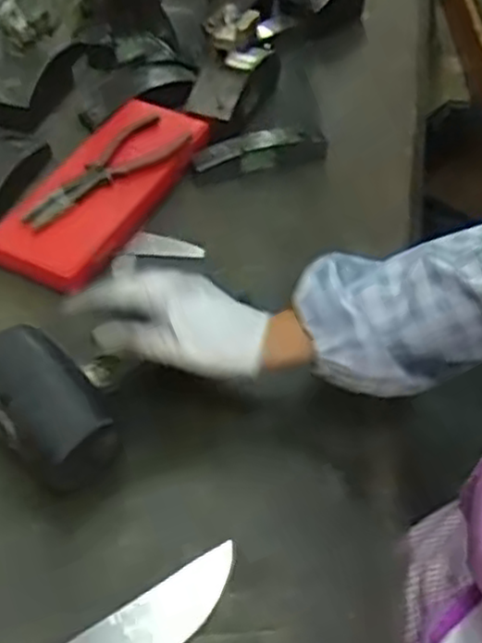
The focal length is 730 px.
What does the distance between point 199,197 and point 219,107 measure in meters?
0.102

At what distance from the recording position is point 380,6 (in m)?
0.998

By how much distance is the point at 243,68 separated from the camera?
0.803 metres

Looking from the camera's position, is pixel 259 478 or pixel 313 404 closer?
pixel 259 478

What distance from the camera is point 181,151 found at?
741mm

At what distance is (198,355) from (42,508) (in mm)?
158

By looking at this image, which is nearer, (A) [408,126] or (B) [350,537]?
(B) [350,537]

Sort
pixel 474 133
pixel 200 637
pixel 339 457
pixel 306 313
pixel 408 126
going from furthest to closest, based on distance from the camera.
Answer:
pixel 474 133 → pixel 408 126 → pixel 339 457 → pixel 306 313 → pixel 200 637

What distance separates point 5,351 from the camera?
1.669 feet

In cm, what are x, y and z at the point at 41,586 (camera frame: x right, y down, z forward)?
(-13.3, 17.6, 46.3)

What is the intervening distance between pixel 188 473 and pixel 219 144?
36.4cm

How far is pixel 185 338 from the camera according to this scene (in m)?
0.501

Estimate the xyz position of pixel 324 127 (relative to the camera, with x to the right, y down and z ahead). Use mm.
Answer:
(100, -237, 927)

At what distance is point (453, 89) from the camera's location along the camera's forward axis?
143.0cm

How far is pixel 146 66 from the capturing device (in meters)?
0.833

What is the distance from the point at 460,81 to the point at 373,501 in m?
1.115

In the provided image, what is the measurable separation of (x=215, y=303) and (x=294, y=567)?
18.9 cm

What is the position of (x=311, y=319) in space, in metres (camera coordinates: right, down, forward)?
(0.047, -0.001, 0.501)

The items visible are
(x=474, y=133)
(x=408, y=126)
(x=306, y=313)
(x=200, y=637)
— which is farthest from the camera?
(x=474, y=133)

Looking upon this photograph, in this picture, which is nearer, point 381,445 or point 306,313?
point 306,313

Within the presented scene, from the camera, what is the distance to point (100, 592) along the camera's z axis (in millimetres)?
460

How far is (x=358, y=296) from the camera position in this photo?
0.512 m

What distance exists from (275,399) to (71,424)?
181 millimetres
